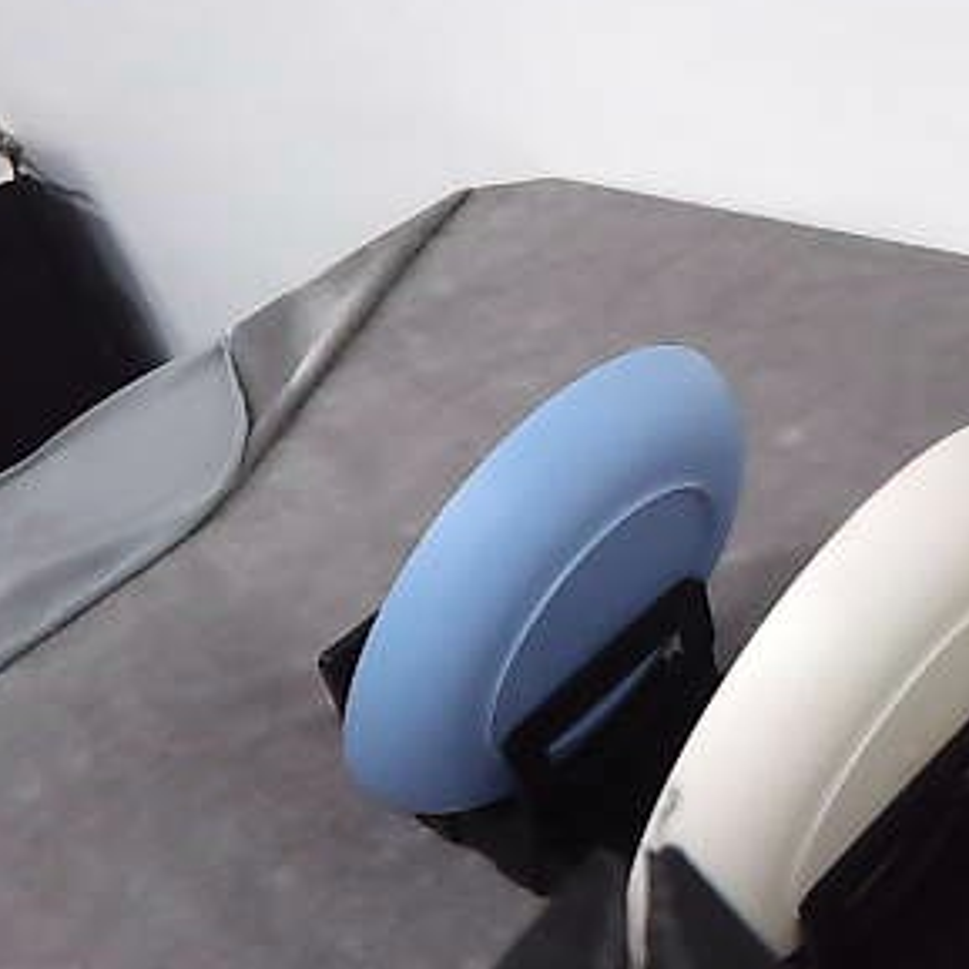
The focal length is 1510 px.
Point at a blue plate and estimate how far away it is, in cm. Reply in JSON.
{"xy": [608, 494], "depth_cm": 49.1}
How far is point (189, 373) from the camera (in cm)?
98.8
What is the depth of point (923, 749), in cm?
46.1
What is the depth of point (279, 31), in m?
1.279
